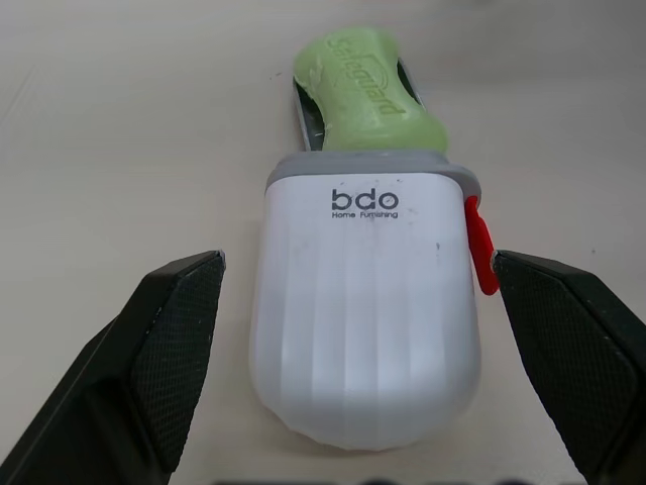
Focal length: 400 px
I'm checking: the surface at (478, 369) further than 4 cm from the camera? Write 1 for yes and 0 for no.
1
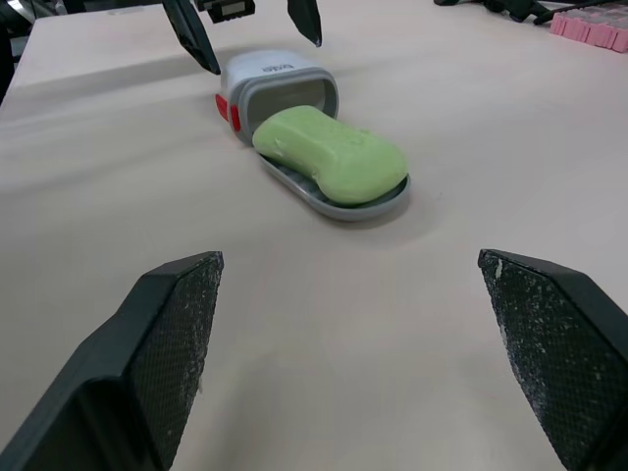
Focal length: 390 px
I'm checking: the surface at (324, 239) further than 10 cm from the camera? Write 1 for yes and 0 for no.
1
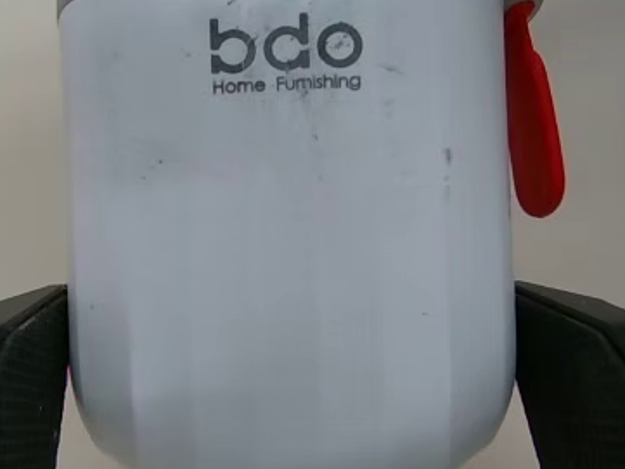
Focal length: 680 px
I'm checking: the surface at (438, 0) further than 17 cm from the camera? Write 1 for yes and 0 for no.
0
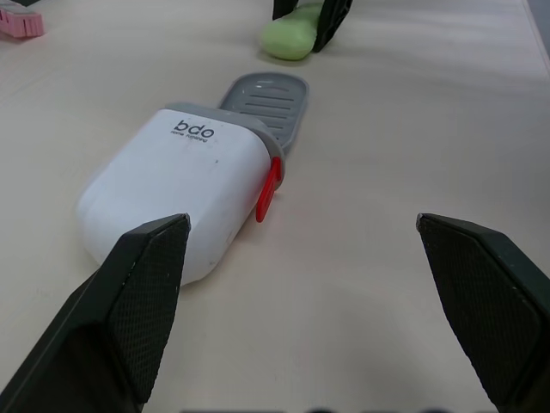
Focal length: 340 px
I'm checking: the surface at (161, 243) further than 20 cm from the camera? Write 1 for yes and 0 for no.
0
